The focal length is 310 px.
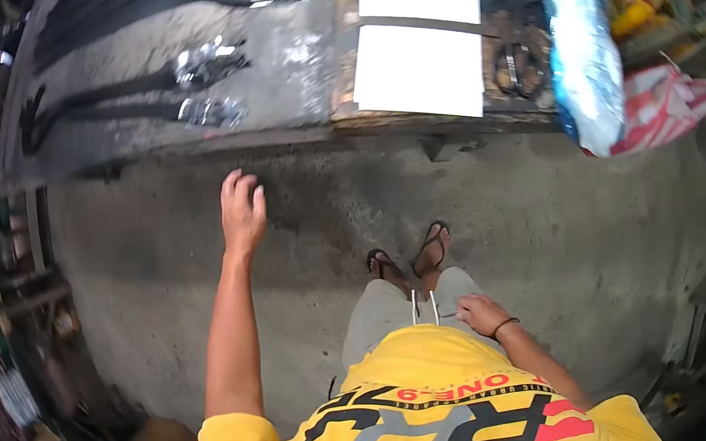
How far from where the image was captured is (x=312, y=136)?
56.1 cm

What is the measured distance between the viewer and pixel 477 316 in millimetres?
561

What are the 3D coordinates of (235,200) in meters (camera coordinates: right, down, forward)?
(-0.199, -0.031, 0.501)

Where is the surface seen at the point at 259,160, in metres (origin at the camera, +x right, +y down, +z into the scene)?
(-0.422, -0.262, 1.332)

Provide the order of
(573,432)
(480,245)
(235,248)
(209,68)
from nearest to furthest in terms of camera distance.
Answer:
(573,432)
(235,248)
(209,68)
(480,245)

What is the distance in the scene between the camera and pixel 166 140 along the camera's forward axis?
0.579 m

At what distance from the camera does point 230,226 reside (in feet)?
1.643

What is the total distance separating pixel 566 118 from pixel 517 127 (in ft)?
0.334

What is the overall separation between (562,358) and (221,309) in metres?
1.629

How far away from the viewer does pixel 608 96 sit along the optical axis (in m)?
0.368

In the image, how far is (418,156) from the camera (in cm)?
127.7

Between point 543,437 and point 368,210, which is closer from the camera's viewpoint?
point 543,437

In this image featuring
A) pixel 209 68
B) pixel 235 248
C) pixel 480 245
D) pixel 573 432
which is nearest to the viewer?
pixel 573 432

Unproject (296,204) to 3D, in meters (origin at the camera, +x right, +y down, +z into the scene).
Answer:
(-0.246, -0.067, 1.346)

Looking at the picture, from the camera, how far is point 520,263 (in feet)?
4.162

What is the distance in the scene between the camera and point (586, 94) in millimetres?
381

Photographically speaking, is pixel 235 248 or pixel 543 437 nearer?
pixel 543 437

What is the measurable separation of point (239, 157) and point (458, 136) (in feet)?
3.173

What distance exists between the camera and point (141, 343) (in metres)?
1.484

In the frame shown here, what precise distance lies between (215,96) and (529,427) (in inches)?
27.95

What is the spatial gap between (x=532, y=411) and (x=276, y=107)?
592 millimetres

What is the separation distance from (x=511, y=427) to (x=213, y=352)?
36.8cm
